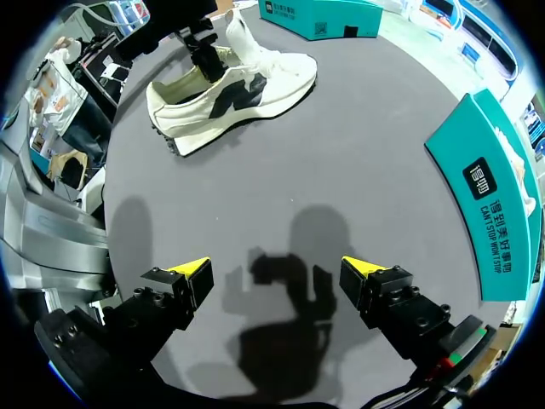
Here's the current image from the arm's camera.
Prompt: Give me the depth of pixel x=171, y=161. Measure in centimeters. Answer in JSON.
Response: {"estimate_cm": 26.4}

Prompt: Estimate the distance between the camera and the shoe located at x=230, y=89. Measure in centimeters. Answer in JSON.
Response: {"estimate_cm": 20.7}

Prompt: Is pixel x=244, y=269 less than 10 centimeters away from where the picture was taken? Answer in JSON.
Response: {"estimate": false}

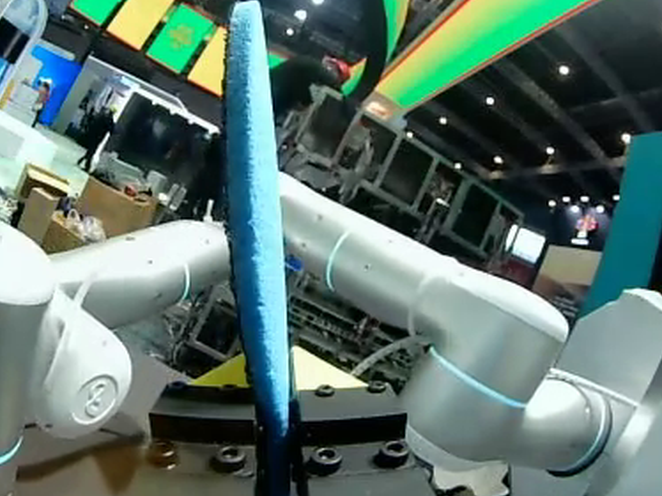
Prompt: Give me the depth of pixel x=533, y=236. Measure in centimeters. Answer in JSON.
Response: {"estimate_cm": 687.6}

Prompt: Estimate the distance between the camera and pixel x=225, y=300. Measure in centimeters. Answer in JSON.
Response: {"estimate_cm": 238.7}

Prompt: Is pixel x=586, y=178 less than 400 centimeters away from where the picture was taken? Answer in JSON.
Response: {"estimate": false}

